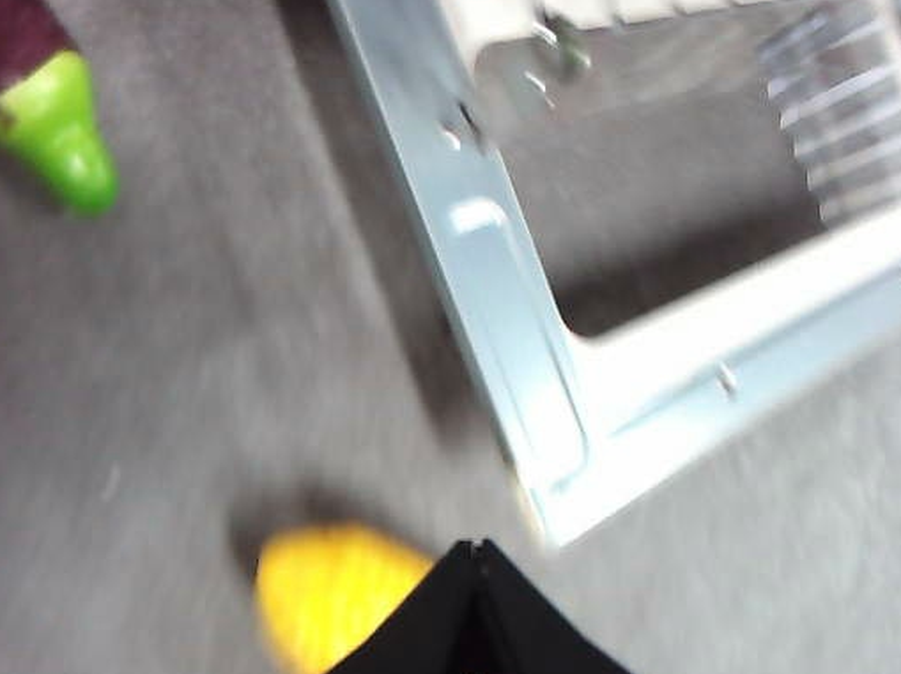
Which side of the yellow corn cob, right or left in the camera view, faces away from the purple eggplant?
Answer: right
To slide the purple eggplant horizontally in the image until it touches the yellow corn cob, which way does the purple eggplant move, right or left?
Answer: right
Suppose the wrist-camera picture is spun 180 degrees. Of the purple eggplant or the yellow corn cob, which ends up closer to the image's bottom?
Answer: the purple eggplant
